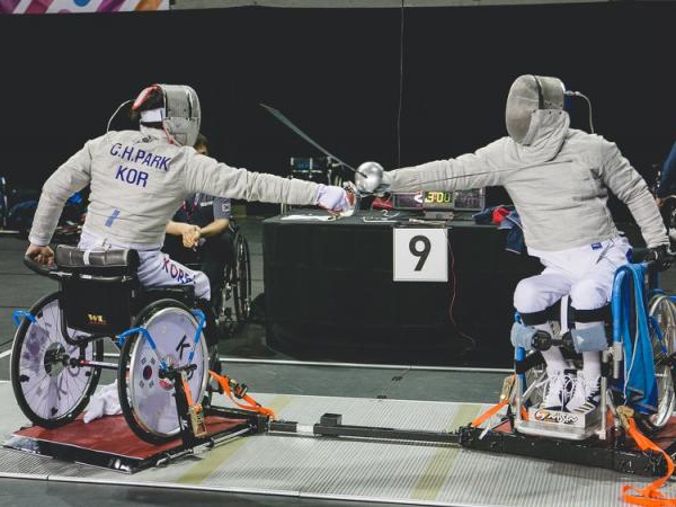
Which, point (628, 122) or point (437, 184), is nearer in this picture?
point (437, 184)

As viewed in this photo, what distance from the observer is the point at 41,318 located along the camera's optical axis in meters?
8.11

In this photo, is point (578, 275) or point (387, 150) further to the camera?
point (387, 150)

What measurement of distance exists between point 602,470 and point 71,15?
15753 mm

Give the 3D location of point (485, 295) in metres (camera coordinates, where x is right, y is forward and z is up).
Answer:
(0.74, 10.35, -0.21)

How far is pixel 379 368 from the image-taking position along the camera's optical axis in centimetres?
1048

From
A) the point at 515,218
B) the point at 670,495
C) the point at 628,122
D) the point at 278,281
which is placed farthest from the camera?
the point at 628,122

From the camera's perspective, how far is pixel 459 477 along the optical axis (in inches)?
287

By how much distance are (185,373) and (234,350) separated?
340 centimetres

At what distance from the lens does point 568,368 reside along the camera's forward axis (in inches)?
310

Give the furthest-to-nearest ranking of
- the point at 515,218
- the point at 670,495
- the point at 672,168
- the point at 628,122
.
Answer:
the point at 628,122
the point at 672,168
the point at 515,218
the point at 670,495

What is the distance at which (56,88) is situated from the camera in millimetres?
23325

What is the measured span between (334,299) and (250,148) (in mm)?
12333

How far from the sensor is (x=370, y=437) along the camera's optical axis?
8070 mm

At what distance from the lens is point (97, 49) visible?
22651 mm

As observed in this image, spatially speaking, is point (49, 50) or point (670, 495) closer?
point (670, 495)

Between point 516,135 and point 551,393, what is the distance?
1021mm

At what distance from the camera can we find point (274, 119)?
22.6m

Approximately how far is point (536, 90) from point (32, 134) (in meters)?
16.7

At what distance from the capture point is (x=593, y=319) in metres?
7.39

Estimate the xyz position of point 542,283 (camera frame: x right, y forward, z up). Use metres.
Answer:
(0.77, 7.70, -0.11)

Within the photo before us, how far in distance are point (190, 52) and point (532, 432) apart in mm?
14746

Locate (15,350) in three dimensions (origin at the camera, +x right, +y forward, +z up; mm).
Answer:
(-1243, 7911, -375)
